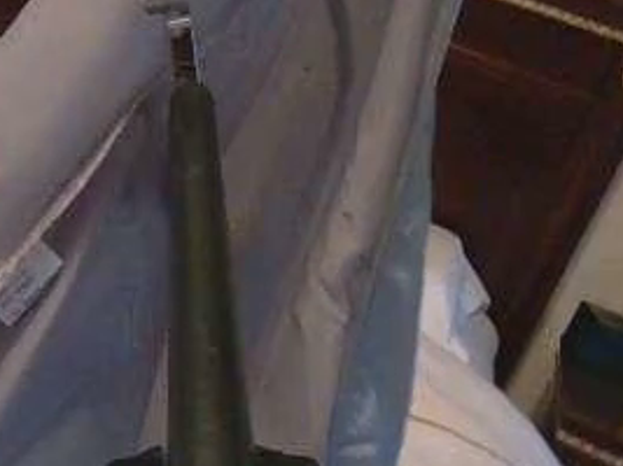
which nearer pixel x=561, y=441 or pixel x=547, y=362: pixel x=561, y=441
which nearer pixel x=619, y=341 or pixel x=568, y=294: pixel x=619, y=341
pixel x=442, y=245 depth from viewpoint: 5.6ft
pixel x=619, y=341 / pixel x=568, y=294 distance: 0.9ft
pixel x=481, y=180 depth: 6.0ft
